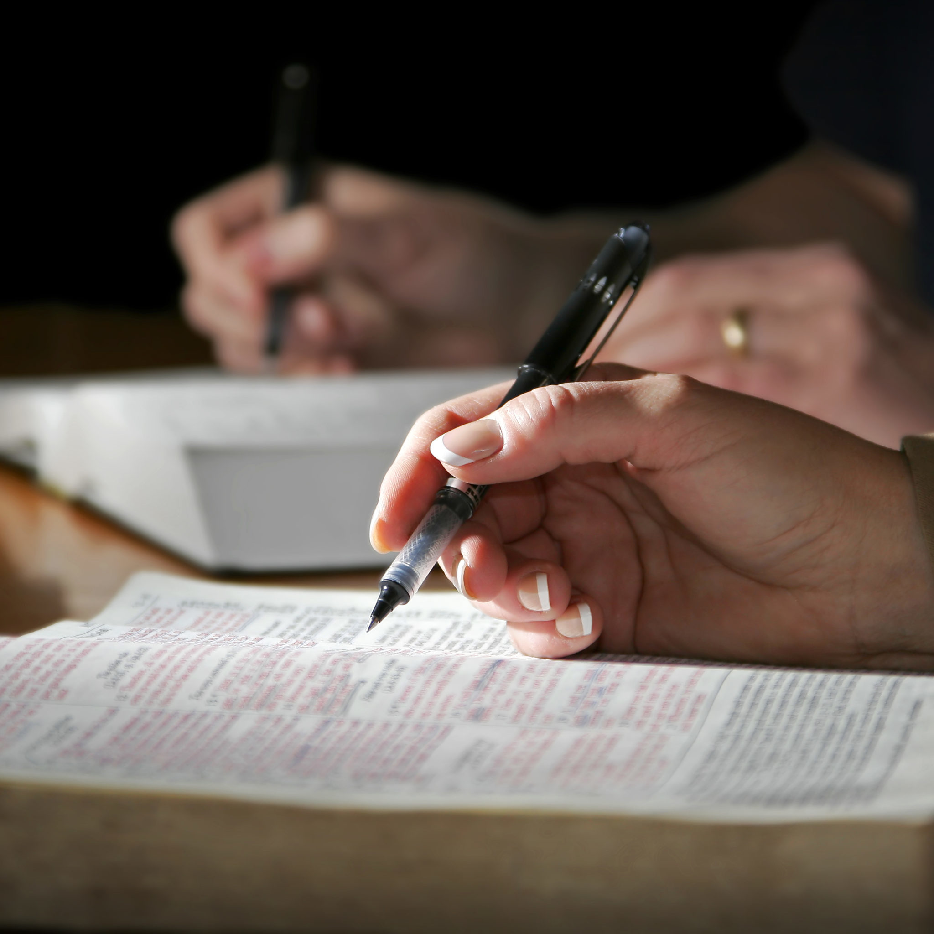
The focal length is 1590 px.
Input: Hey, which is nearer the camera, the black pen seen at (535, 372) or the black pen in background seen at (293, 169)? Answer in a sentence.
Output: The black pen is in front.
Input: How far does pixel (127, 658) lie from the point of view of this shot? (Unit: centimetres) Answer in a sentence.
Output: I'd estimate 33.4 cm.
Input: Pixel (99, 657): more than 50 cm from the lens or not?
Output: no
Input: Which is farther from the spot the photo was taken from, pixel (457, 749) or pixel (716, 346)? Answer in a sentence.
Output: The farther one is pixel (716, 346).
